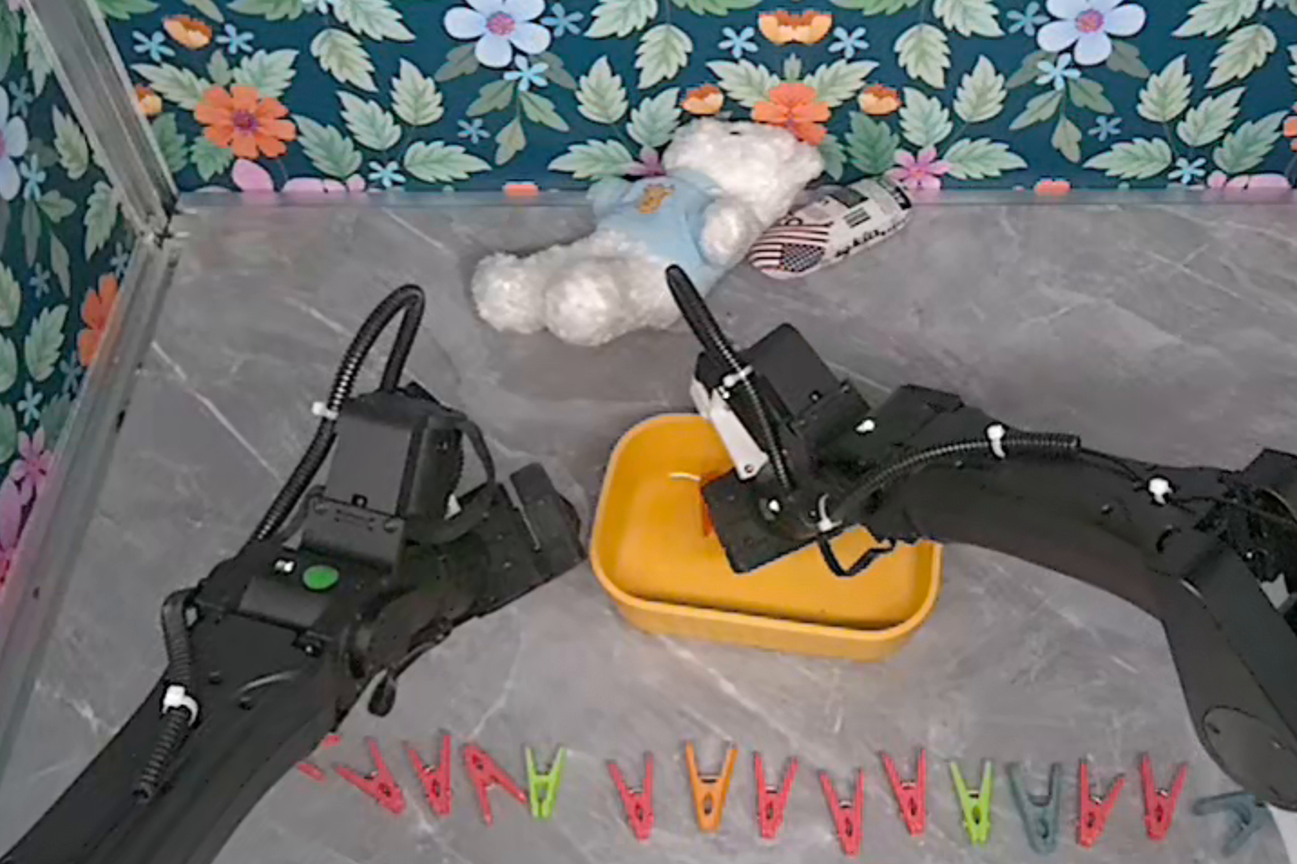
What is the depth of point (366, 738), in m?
0.911
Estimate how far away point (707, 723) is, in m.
0.915
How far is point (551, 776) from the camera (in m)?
0.880
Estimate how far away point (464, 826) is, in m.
0.874
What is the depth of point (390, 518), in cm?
64.2
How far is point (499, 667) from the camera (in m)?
0.945
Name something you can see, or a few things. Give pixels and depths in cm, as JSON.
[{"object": "orange clothespin", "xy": [707, 788], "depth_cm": 87.4}, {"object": "grey teal clothespin", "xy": [1038, 816], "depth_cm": 86.1}]
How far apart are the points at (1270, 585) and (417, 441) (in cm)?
40.8
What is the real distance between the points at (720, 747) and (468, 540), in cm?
27.9
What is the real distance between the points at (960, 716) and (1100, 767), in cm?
9.7
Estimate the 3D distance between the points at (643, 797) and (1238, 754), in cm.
43.6
